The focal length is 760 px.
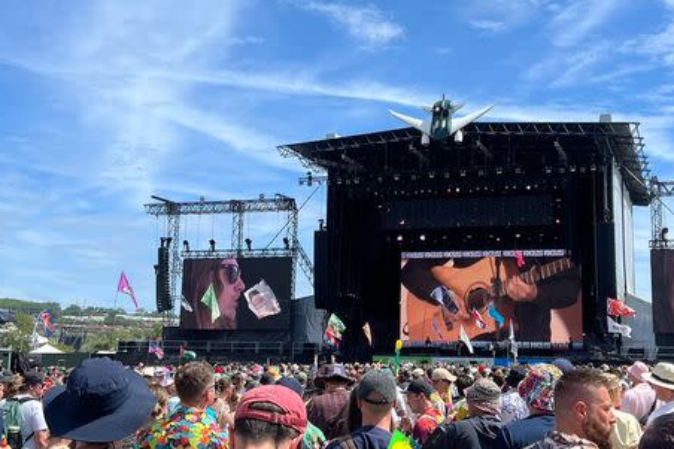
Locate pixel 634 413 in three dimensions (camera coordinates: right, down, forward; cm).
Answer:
(293, 186, 720)

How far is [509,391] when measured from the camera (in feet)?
24.6

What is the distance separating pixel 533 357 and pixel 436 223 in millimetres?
7282

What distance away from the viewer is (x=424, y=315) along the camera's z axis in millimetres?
32902

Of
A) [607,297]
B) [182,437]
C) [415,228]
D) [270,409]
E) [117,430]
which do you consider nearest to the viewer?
[270,409]

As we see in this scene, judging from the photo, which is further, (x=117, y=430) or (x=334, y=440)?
(x=334, y=440)

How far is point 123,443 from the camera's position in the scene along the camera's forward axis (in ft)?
8.47

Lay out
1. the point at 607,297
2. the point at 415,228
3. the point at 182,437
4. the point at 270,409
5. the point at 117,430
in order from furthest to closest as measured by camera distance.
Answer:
the point at 415,228 > the point at 607,297 > the point at 182,437 > the point at 117,430 > the point at 270,409

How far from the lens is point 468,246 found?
1341 inches

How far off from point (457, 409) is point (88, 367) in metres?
4.50

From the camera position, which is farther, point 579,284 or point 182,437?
point 579,284

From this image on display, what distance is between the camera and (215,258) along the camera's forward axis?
37.7 meters

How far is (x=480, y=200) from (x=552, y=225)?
328 cm

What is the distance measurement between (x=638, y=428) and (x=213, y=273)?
33.5 m

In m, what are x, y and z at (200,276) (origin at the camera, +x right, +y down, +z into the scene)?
(-6.73, 2.62, 37.93)

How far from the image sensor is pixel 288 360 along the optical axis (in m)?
35.1

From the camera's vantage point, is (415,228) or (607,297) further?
(415,228)

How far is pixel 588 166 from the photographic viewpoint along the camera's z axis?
29.9 m

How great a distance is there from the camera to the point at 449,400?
8.58m

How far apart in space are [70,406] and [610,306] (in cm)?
2598

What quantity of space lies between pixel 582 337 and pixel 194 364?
2756cm

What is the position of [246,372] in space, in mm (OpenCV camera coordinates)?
(-1699, 2812, 14370)

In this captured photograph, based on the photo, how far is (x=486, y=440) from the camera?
449 cm
